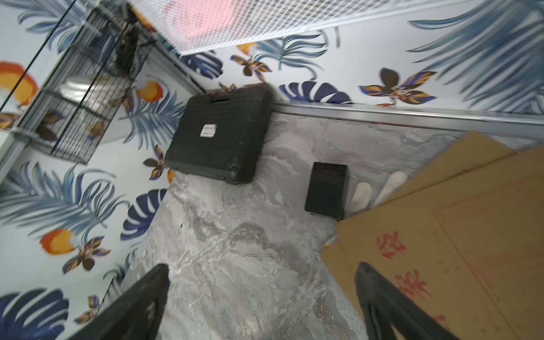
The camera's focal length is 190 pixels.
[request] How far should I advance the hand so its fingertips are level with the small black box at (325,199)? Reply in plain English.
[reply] The along-axis distance from the fingertips to the small black box at (325,199) works out to 253mm.
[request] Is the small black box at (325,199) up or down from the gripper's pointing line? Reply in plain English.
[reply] For pointing at the small black box at (325,199), the required vertical shift in gripper coordinates is down.
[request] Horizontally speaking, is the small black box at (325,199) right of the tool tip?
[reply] yes
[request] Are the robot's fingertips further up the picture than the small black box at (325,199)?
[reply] No.
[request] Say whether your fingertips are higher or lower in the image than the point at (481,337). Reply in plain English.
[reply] The fingertips are higher in the image.
